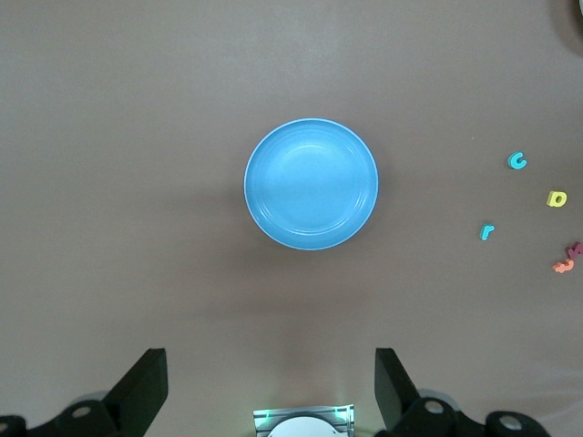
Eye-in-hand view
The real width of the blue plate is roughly 19.6 centimetres.
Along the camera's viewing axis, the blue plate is 53.6 centimetres out.
